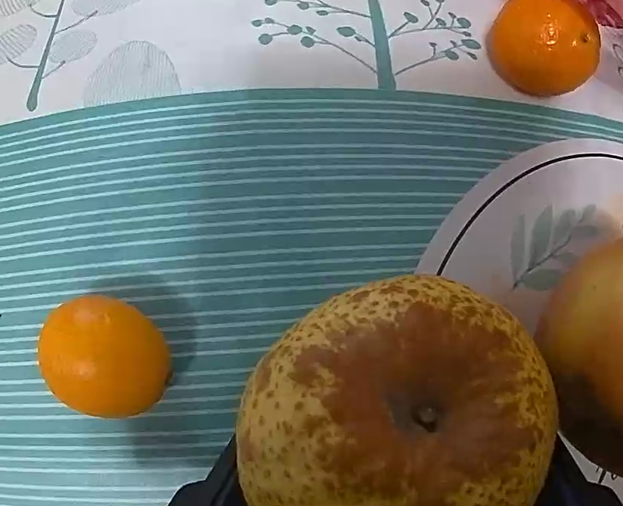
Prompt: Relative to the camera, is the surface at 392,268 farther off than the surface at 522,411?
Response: Yep.

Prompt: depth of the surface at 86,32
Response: About 5.9 inches.

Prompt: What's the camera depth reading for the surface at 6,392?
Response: About 4.8 inches.

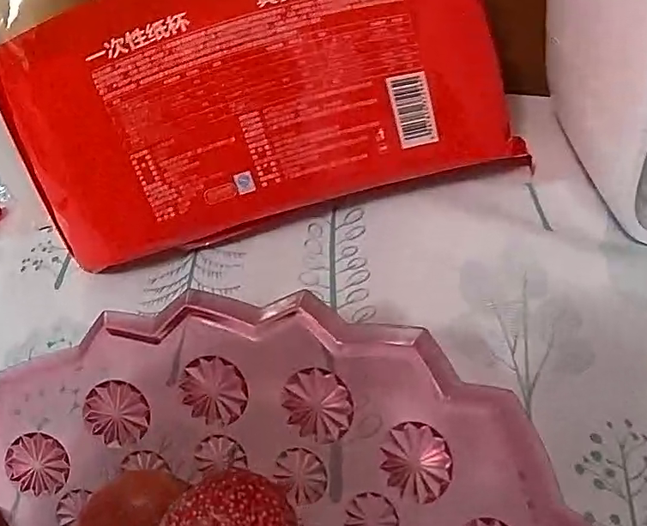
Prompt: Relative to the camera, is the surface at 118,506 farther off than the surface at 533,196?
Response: Nope.

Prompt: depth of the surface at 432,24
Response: About 10.5 inches.

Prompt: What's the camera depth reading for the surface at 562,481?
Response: About 7.9 inches.

